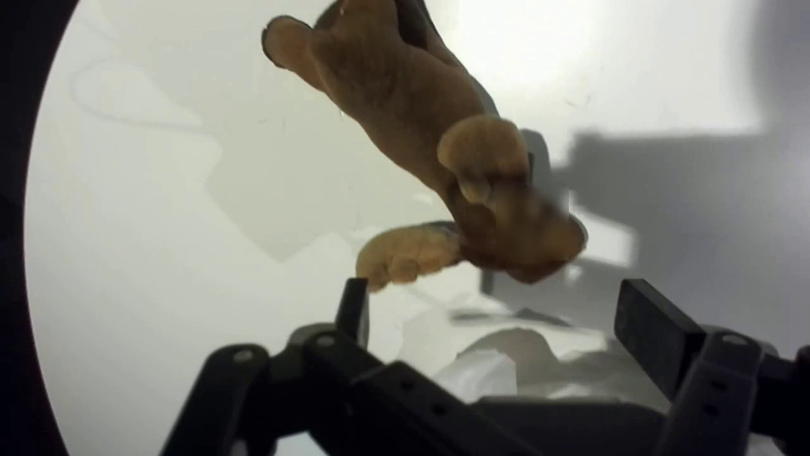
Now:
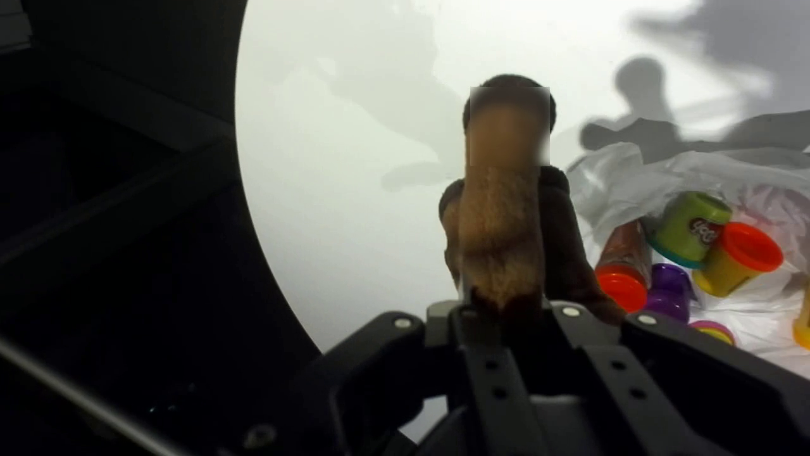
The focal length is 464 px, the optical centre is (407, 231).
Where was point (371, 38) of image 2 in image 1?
[201, 151]
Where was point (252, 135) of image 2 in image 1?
[44, 244]
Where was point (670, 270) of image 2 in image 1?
out of view
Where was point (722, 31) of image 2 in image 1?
[627, 222]
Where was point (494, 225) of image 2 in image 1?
moved
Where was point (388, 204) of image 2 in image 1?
hidden
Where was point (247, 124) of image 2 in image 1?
[40, 229]
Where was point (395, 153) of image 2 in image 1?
[222, 300]
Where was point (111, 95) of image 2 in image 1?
out of view
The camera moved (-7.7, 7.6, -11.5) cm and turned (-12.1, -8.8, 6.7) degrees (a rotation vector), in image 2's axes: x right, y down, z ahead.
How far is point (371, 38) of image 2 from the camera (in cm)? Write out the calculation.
In image 1: (201, 151)
Lens distortion: small
Without the rotation = (201, 151) rotated by (12.1, 8.8, -6.7) degrees = (260, 74)
Disparity in x = 260 - 371 = -111 px
Pixels from centre = 260 - 407 = -147 px
Depth = (focal length * move right - pixels from centre * move ahead) / disparity = (464 * (-7.7) - (-147) * (-11.5)) / (-111) = (-3572.8 - 1690.5) / (-111) = -5263.3 / (-111) = 47.4 cm
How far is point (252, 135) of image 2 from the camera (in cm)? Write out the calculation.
In image 1: (44, 244)
Lens distortion: small
Without the rotation = (44, 244) rotated by (12.1, 8.8, -6.7) degrees = (143, 184)
Disparity in x = 143 - 252 = -109 px
Pixels from centre = 143 - 407 = -264 px
Depth = (focal length * move right - pixels from centre * move ahead) / disparity = (464 * (-7.7) - (-264) * (-11.5)) / (-109) = (-3572.8 - 3036) / (-109) = -6608.8 / (-109) = 60.6 cm
